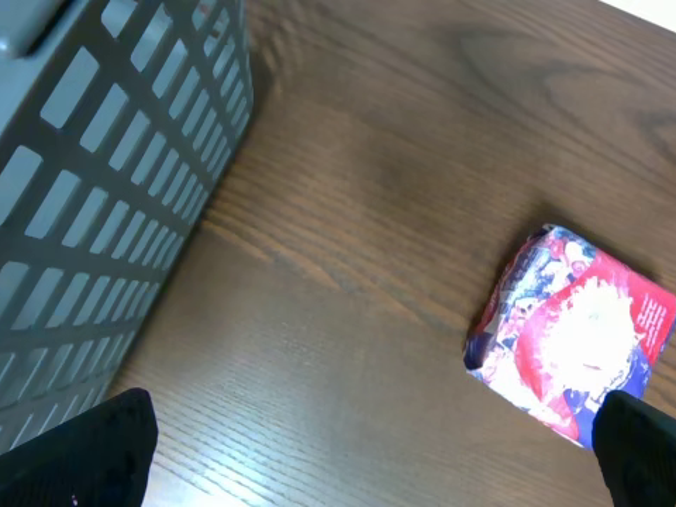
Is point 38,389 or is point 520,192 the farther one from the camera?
point 520,192
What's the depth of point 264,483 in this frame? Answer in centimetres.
35.7 cm
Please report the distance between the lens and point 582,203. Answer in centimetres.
39.1 cm
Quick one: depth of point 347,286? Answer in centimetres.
38.1 cm
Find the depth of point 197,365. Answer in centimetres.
37.2 cm
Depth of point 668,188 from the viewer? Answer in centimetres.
39.3 cm
